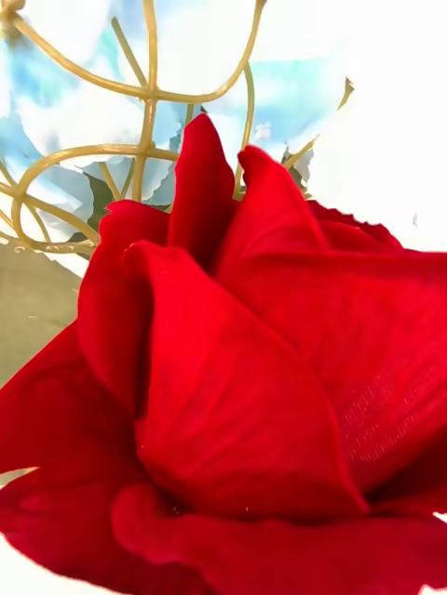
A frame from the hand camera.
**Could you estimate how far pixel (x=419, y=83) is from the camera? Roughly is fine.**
~17 cm.

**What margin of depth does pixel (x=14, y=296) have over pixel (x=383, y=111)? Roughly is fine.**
~4 cm.

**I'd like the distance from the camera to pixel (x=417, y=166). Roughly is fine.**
~17 cm.

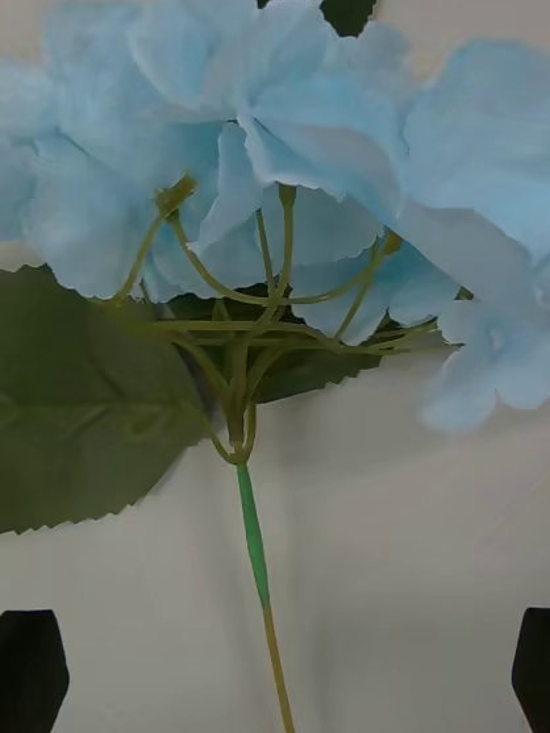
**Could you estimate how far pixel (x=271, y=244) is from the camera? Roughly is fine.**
~12 cm.

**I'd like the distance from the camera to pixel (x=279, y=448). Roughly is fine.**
~18 cm.

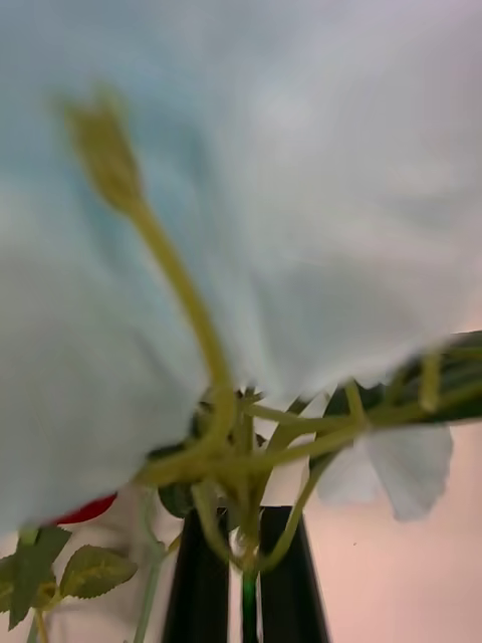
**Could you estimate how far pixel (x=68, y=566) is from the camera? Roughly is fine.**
~24 cm.

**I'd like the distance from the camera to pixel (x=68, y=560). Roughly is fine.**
~26 cm.

